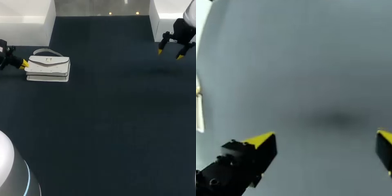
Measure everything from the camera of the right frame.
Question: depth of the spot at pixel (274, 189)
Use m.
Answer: The camera is 0.26 metres from the spot at pixel (274, 189).

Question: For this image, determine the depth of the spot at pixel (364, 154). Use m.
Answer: 0.18 metres, roughly.

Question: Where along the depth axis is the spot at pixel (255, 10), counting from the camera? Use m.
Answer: The spot at pixel (255, 10) sits about 0.30 metres away.

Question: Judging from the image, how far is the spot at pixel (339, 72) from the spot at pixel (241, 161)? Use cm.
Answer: Estimated: 18 centimetres.

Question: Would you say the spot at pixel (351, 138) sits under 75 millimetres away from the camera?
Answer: No

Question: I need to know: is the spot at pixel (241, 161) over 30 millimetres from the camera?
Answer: Yes

